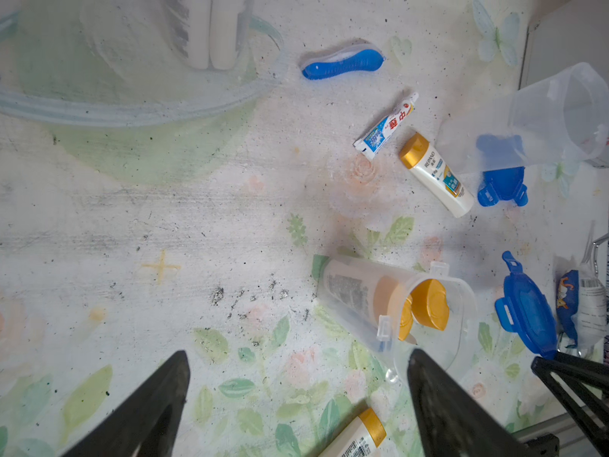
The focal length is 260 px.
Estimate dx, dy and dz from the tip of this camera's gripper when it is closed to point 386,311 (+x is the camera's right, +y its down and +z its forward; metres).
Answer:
(0.058, 0.006, 0.083)

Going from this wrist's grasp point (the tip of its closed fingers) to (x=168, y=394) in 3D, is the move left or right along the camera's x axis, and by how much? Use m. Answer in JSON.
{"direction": "left", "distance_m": 0.042}

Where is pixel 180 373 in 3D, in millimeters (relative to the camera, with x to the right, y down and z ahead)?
(-43, 47, 89)

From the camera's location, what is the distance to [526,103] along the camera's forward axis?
253mm

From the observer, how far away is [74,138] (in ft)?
0.71

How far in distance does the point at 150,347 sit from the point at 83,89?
0.23 meters

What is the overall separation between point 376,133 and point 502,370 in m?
0.41

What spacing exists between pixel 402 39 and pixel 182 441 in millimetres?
503

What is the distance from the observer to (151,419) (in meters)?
0.07

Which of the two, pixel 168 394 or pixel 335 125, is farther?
pixel 335 125

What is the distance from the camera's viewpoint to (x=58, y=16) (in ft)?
0.68

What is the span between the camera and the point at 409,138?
1.120 ft

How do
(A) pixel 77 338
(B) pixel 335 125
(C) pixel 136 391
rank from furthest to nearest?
(B) pixel 335 125
(A) pixel 77 338
(C) pixel 136 391

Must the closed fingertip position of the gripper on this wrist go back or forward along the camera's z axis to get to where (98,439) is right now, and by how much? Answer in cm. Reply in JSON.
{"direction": "back", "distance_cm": 3.6}

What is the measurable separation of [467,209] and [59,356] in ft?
1.53

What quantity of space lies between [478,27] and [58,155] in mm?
544

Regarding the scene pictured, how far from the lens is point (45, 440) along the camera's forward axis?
219mm

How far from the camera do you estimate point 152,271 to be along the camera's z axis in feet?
0.79

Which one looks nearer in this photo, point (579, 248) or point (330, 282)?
point (330, 282)

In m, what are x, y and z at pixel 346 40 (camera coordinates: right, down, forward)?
(0.051, -0.213, 0.303)

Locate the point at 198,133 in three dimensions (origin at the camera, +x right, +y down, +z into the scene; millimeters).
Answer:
(-105, -88, 250)

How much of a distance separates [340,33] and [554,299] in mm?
547

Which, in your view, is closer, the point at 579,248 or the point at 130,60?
the point at 130,60

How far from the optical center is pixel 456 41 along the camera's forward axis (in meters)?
0.36

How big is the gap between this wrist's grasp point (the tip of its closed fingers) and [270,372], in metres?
0.22

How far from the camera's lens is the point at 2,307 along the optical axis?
205 millimetres

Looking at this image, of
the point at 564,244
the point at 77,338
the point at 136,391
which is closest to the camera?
the point at 136,391
